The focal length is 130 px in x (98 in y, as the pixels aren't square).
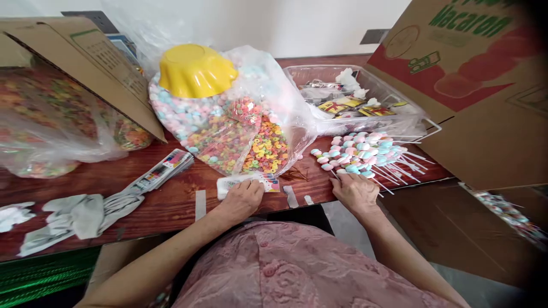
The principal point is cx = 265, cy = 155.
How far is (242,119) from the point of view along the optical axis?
15.44 inches

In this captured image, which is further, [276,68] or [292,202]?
[276,68]

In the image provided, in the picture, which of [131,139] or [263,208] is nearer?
[263,208]

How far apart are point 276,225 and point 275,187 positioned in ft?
0.366

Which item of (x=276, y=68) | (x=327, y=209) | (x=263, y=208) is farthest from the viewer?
(x=327, y=209)

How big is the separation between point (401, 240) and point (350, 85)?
27.57 inches

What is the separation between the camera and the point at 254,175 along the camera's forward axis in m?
0.383

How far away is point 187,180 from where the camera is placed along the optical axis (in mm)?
382

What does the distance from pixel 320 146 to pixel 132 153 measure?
0.625m

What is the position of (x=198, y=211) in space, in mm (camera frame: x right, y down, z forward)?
(-166, 183, 331)

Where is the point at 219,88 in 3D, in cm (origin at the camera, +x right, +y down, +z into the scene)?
(-14.0, -27.0, 40.6)

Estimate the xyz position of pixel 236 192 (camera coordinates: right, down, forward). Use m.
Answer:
(-0.064, 0.104, 0.288)

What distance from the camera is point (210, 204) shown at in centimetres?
34.2

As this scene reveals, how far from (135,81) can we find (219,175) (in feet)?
1.505

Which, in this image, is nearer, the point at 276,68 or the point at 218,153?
the point at 218,153

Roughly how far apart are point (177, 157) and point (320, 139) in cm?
46.8

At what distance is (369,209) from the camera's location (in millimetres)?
285

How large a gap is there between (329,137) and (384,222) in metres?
0.341

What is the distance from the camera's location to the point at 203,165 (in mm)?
404

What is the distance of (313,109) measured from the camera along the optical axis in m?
0.508

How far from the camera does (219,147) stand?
0.410 meters

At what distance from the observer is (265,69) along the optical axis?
1.499 ft

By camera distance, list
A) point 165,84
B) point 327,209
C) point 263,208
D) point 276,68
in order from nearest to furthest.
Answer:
1. point 263,208
2. point 165,84
3. point 276,68
4. point 327,209
